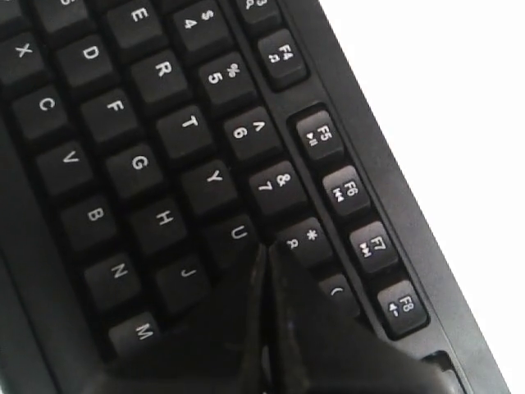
Give the lateral move that would center the gripper on the keyboard at (132, 172).

Roughly 0.041 metres to the left for the keyboard at (132, 172).

What is the vertical displacement of the keyboard at (132, 172) from the gripper axis in the gripper's own frame?

0.032 metres up in the wrist view.

Along the approach vector, what's the offset from the TCP to the keyboard at (132, 172)?

The keyboard at (132, 172): 0.017 metres.

